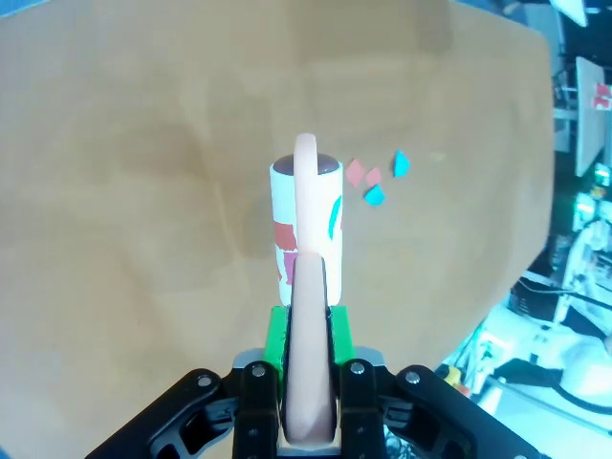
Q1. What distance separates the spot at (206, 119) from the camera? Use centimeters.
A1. Somewhere near 24.5cm.

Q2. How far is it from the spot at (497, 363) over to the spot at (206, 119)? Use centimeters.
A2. Around 102.0cm.

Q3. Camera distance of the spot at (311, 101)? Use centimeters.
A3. It's roughly 29.4cm from the lens.

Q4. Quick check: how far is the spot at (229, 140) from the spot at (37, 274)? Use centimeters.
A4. Just about 18.0cm.

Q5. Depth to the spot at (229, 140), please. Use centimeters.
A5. 26.1cm from the camera.

